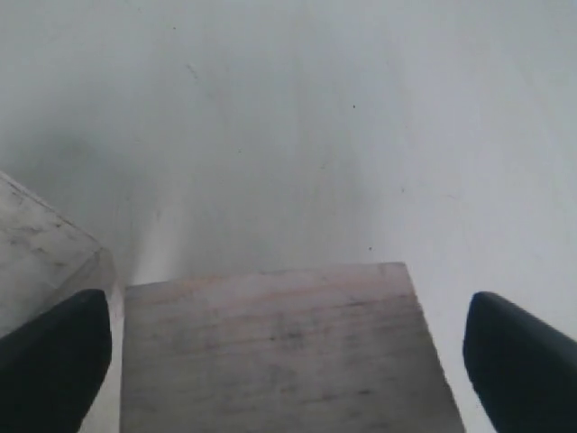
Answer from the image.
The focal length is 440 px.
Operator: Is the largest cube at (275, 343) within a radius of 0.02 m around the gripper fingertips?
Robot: yes
